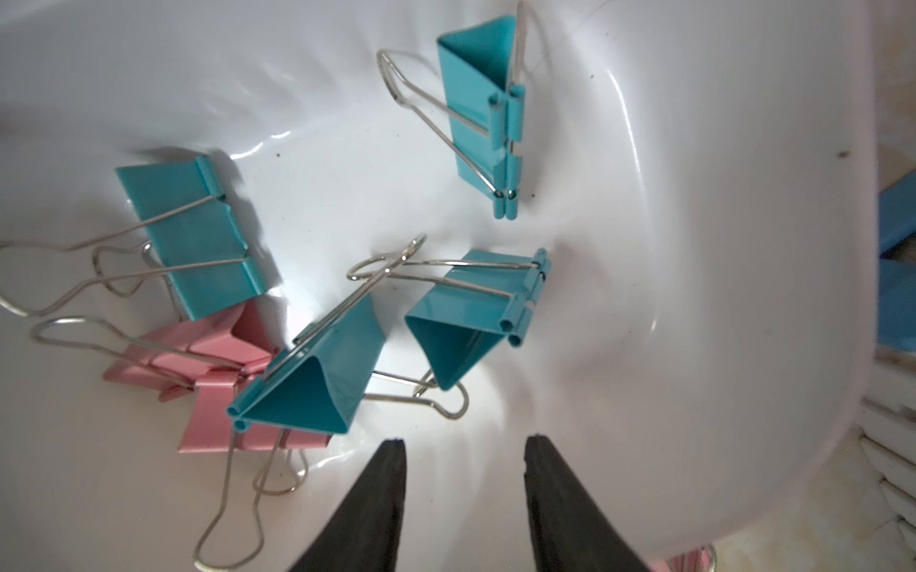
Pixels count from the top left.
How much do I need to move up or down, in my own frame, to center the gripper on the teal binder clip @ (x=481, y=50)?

For the arm to point straight at the teal binder clip @ (x=481, y=50), its up/down shift in the gripper's own frame is 0.100 m up.

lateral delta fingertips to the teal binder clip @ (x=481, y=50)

Lining my fingers up with the teal binder clip @ (x=481, y=50) takes a sideways move of 0.004 m right.

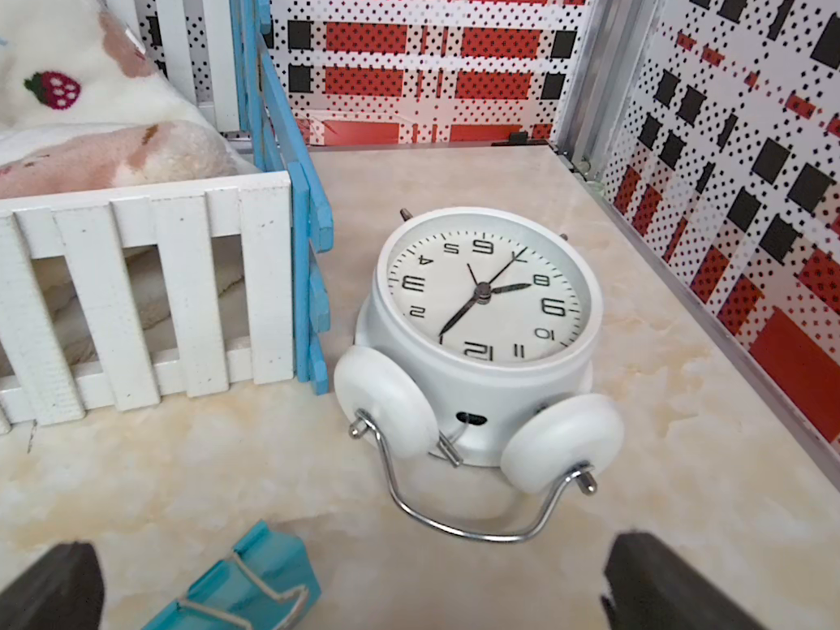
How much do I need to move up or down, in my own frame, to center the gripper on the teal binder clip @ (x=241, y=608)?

For the arm to point straight at the teal binder clip @ (x=241, y=608), its up/down shift in the gripper's own frame is 0.077 m down.

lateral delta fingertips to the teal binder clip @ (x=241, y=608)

Lining my fingers up with the teal binder clip @ (x=241, y=608) takes a sideways move of 0.034 m left.

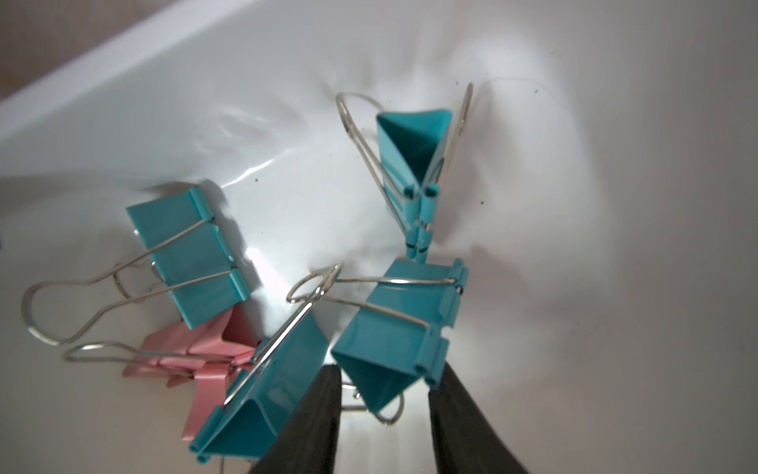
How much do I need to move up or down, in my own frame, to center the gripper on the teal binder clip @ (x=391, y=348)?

For the arm to point straight at the teal binder clip @ (x=391, y=348), its up/down shift in the gripper's own frame is 0.024 m up.

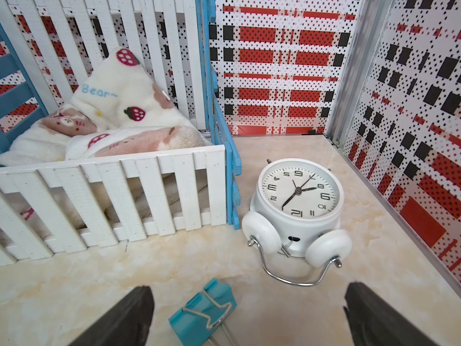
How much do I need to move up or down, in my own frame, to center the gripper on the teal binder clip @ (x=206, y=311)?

For the arm to point straight at the teal binder clip @ (x=206, y=311), its up/down shift in the gripper's own frame is 0.077 m down.

